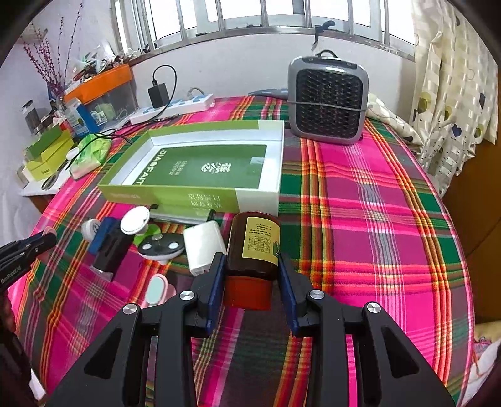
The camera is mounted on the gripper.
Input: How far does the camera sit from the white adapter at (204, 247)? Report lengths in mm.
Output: 148
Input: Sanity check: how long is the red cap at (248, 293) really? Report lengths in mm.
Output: 24
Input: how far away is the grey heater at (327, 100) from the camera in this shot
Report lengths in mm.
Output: 214
